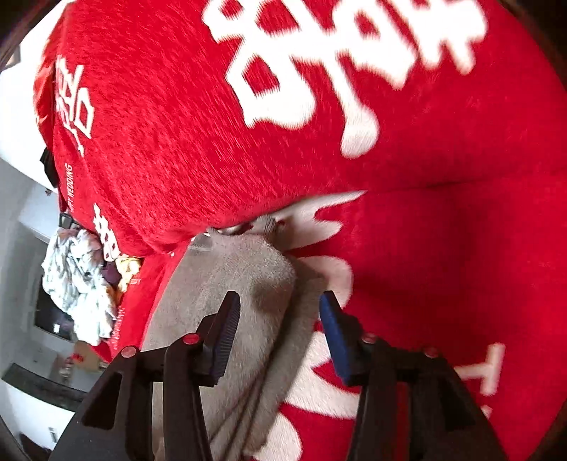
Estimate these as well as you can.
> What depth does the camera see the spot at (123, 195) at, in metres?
0.300
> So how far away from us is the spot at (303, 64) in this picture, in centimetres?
9.3
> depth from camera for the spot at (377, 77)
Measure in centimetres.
8.5
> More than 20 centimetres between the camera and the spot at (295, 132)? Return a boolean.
false
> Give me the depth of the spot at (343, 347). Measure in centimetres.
7.5
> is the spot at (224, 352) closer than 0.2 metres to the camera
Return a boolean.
true
